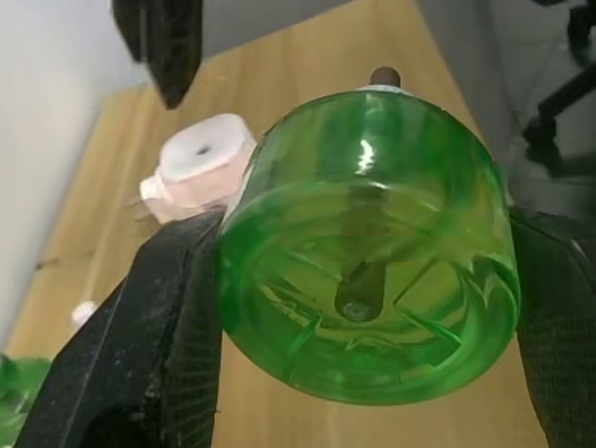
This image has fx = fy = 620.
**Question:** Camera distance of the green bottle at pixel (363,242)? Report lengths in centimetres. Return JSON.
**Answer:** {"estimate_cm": 8.2}

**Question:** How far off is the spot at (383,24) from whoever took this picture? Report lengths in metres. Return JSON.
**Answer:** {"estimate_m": 0.467}

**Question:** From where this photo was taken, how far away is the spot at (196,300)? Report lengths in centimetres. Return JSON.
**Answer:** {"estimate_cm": 7.6}

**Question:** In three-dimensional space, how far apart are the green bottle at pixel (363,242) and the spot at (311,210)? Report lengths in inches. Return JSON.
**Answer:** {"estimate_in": 0.3}

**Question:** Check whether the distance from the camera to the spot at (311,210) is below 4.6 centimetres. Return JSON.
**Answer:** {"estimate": false}

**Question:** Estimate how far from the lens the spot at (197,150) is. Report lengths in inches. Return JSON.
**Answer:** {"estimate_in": 14.4}

